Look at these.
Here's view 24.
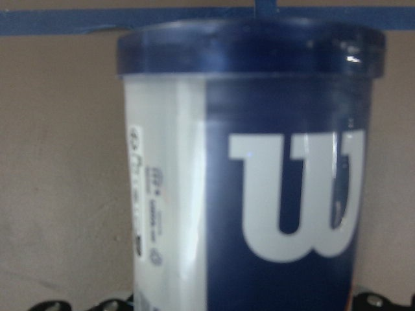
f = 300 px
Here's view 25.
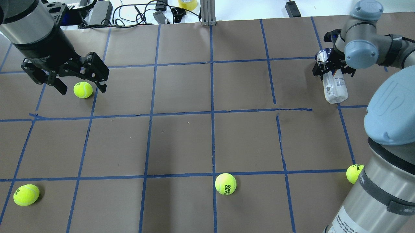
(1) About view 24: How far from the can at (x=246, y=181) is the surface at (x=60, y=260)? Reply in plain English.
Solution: A string stretched from the surface at (x=60, y=260) to the can at (x=246, y=181) would measure 12.9 cm.
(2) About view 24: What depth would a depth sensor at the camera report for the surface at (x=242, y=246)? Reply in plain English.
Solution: Relative to the camera, the surface at (x=242, y=246) sits at a depth of 6.6 cm.
